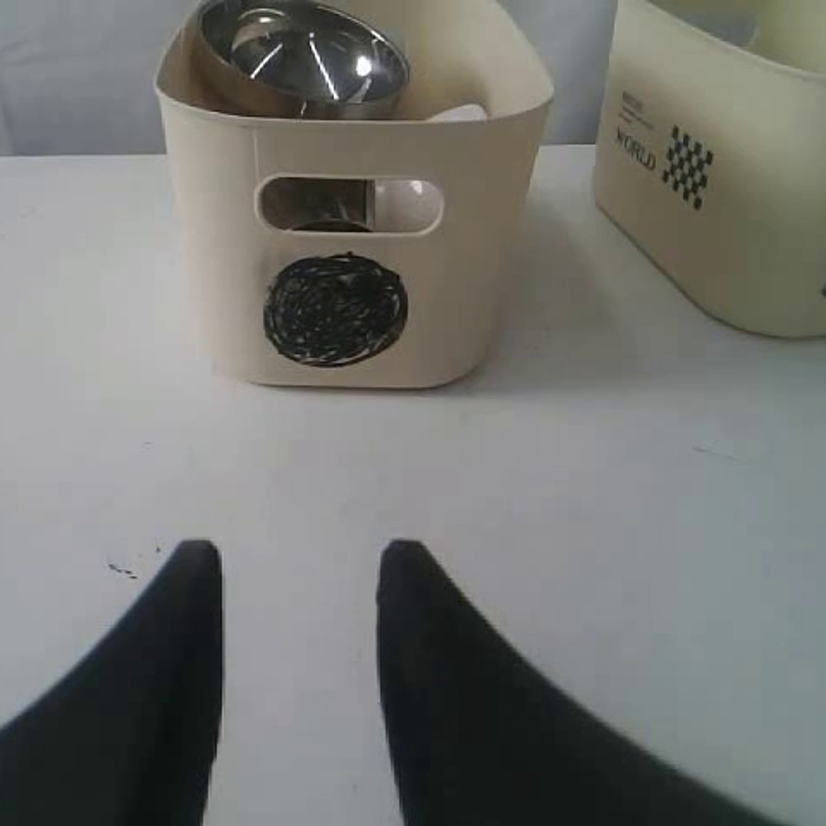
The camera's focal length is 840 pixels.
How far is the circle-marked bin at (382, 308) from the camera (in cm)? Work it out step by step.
True span ≈ 15.4 cm
Opposite edges: (176, 193), (525, 193)
Span in pixels = 525 − 176 = 349 px
Depth = focal length × true span ÷ span in pixels = 840 × 15.4 ÷ 349 = 37.1 cm
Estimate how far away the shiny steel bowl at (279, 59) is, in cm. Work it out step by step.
True span ≈ 12.2 cm
Opposite edges: (192, 55), (406, 63)
Span in pixels = √((406 − 192)² + (63 − 55)²) = 214 px
Depth = focal length × true span ÷ span in pixels = 840 × 12.2 ÷ 214 = 47.9 cm
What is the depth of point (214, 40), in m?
0.46
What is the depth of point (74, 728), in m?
0.07
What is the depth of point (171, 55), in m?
0.40
